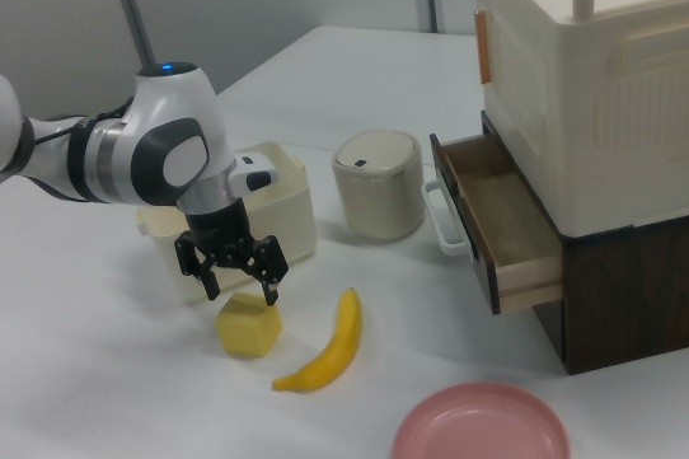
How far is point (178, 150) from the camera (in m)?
0.840
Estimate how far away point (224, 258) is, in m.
1.022
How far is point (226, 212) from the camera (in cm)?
96.4
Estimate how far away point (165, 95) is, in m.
0.855
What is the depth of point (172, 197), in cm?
85.4
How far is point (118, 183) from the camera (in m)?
0.821
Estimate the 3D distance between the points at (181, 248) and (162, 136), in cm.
24.7
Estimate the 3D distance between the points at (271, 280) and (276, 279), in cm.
1.5
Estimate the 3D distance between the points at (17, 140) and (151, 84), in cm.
21.8
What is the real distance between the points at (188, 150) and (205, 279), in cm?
26.8
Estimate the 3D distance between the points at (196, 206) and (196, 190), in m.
0.024
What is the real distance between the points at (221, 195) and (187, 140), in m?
0.112
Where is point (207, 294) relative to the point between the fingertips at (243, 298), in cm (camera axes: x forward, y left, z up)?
0.1, 5.0, 0.5
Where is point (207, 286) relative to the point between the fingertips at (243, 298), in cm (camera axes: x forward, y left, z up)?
-0.8, 4.7, 1.7
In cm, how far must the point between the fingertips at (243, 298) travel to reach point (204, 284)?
5.7
